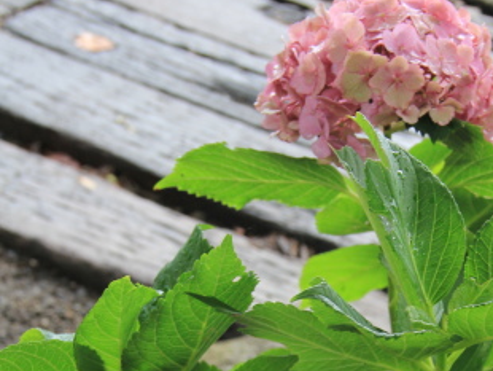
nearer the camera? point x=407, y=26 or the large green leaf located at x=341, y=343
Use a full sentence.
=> Measured from the camera, the closer of point x=407, y=26 and the large green leaf located at x=341, y=343 is the large green leaf located at x=341, y=343.
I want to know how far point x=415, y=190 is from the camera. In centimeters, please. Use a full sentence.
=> From the viewpoint of this photo, point x=415, y=190 is 87.6 cm away.
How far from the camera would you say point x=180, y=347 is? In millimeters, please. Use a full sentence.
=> Point x=180, y=347 appears at a camera distance of 945 mm.
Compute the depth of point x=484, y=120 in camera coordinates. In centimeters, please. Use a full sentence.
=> In this image, the depth of point x=484, y=120 is roughly 103.6 cm.
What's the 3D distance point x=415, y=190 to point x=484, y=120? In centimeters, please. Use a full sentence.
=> A straight line from point x=415, y=190 to point x=484, y=120 would be 18.0 cm long.
